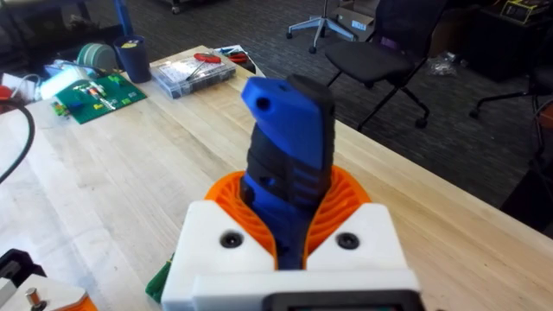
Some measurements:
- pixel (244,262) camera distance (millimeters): 106
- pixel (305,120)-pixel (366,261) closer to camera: pixel (366,261)
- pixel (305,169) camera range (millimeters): 140
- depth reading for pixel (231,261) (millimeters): 106
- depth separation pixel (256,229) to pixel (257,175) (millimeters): 22
